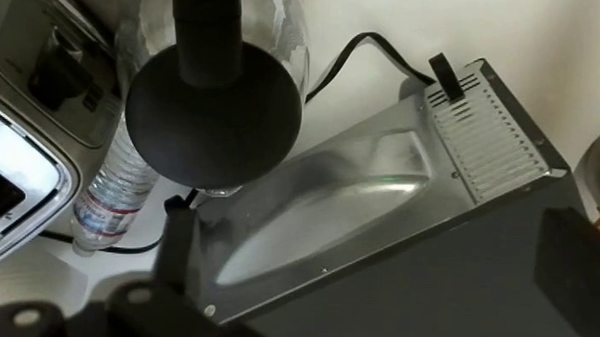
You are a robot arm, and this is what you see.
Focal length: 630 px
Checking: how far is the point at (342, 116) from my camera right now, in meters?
Depth: 0.644 meters.
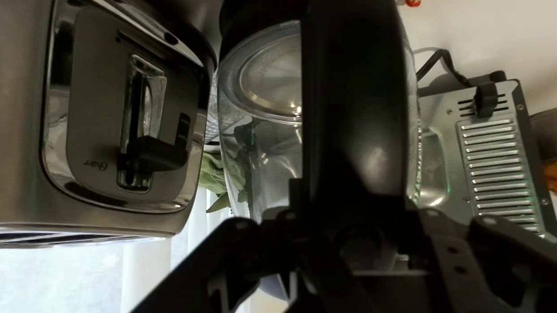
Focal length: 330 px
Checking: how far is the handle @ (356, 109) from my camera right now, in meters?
Depth: 0.112 meters.
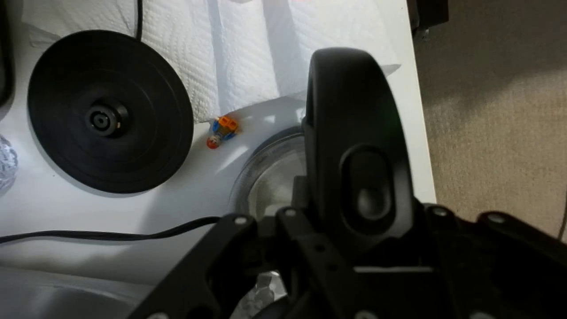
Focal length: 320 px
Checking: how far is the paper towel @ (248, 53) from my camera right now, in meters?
Depth: 0.268 meters.
